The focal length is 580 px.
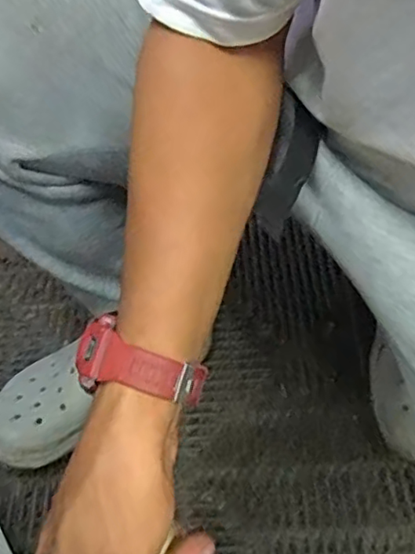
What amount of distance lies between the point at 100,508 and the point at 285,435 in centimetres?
41.9

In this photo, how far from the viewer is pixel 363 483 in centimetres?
66.9

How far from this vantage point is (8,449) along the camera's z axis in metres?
0.631

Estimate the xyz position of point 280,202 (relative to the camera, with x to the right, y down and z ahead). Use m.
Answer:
(0.047, -0.051, 0.379)

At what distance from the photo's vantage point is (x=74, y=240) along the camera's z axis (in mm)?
500

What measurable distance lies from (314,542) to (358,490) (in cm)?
6.9

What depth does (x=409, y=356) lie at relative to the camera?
39.2cm

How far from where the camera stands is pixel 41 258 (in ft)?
1.688

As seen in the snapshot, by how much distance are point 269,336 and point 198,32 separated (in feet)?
1.677

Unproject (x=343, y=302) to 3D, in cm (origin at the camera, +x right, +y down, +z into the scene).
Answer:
(17.3, 2.7, 77.9)

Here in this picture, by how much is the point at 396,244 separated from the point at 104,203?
0.251m

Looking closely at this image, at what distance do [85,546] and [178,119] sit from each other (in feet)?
0.742

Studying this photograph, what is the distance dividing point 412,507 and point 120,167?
1.531 feet

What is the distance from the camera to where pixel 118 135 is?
1.339 feet

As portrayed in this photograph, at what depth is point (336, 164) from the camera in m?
0.397

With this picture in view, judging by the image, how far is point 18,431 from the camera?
643 millimetres

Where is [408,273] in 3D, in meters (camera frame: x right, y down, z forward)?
(0.122, -0.005, 0.368)

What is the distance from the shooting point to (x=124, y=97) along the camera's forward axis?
0.395 meters
